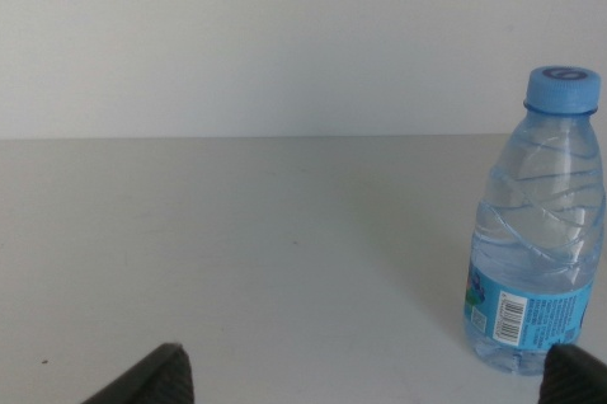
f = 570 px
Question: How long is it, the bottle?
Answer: About 0.163 meters.

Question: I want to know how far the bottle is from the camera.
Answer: About 0.274 meters.

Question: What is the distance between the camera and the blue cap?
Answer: About 0.246 meters.

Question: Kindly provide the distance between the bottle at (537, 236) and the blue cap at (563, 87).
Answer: About 0.070 meters.

